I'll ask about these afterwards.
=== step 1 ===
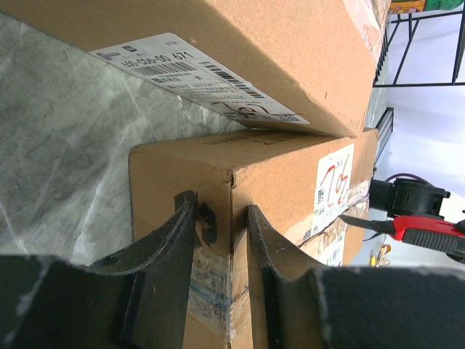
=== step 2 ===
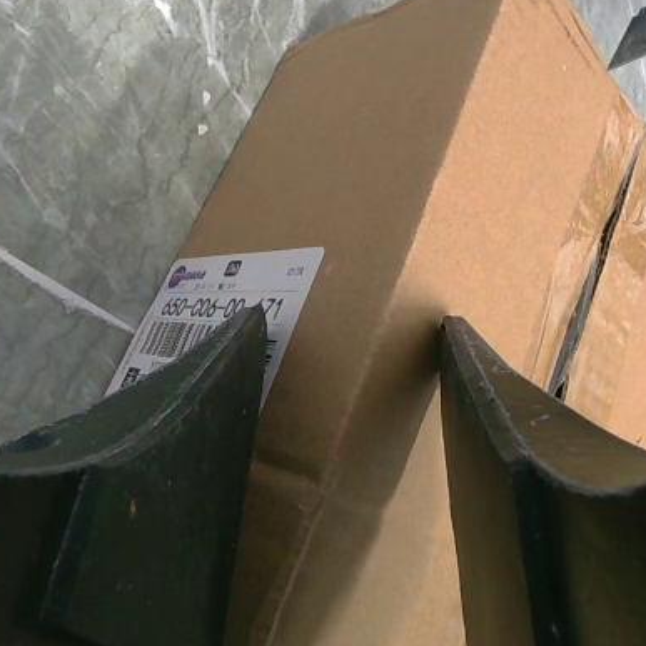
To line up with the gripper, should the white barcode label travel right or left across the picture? right
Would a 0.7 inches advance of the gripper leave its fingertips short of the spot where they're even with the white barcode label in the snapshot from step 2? Yes.
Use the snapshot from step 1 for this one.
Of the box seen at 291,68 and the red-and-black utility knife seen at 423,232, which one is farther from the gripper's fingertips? red-and-black utility knife
